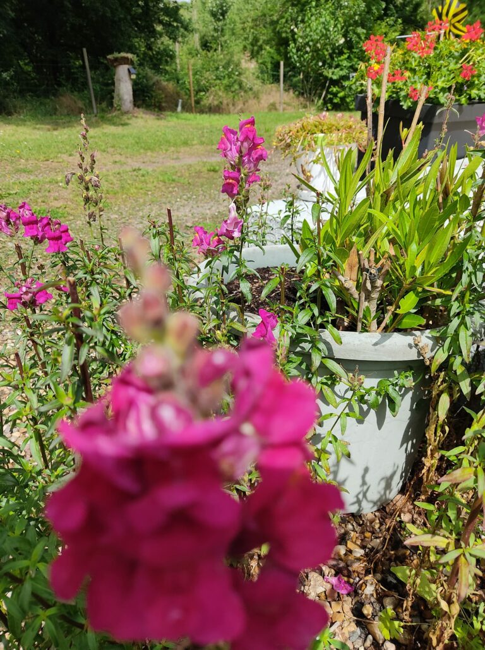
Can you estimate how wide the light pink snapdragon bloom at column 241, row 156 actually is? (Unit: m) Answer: Side to side, the width of the light pink snapdragon bloom at column 241, row 156 is about 0.070 m.
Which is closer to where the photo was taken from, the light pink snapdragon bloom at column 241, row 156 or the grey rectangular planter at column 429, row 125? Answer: Between the light pink snapdragon bloom at column 241, row 156 and the grey rectangular planter at column 429, row 125, the one that comes first in depth is the light pink snapdragon bloom.
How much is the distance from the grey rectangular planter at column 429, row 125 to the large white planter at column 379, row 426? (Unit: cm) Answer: The grey rectangular planter at column 429, row 125 and the large white planter at column 379, row 426 are 143.2 cm apart.
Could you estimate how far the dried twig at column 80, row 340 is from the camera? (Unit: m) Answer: Along the camera's viewing axis, the dried twig at column 80, row 340 is 0.697 m out.
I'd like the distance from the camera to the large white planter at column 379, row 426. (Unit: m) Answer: The range from the camera to the large white planter at column 379, row 426 is 1.097 m.
